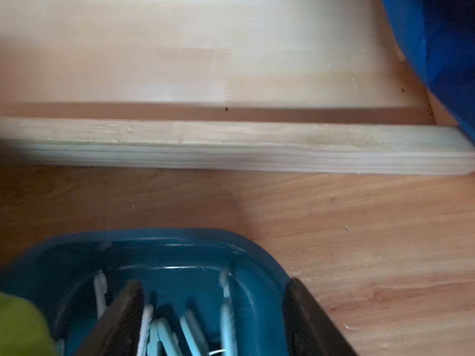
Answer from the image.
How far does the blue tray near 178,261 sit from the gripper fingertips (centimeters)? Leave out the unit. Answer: 9.7
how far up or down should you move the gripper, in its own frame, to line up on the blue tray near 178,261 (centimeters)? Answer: down: 6.4
